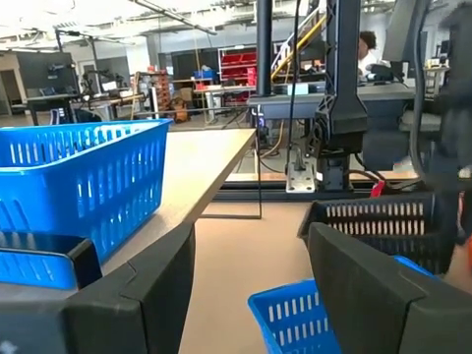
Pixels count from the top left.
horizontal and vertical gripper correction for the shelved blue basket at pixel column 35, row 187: 75 mm left / 16 mm up
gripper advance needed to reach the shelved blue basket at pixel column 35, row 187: 5 mm
